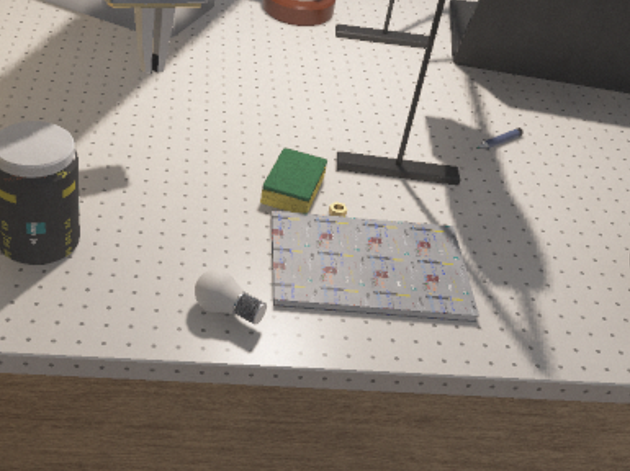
Input: Depth to the jar located at (35,192), please. Answer in centimeters.
Output: 82.3 centimetres.
Input: Depth to the laptop located at (588,35), please. Answer in centimeters.
Output: 127.2 centimetres.
Input: Depth to the sponge located at (293,180), please. Answer in centimeters.
Output: 103.0 centimetres.
Input: Depth to the spot at (416,100), please. Answer in centimeters.
Output: 105.5 centimetres.
Input: Depth to the spot at (503,141), please. Answer in centimeters.
Output: 121.3 centimetres.
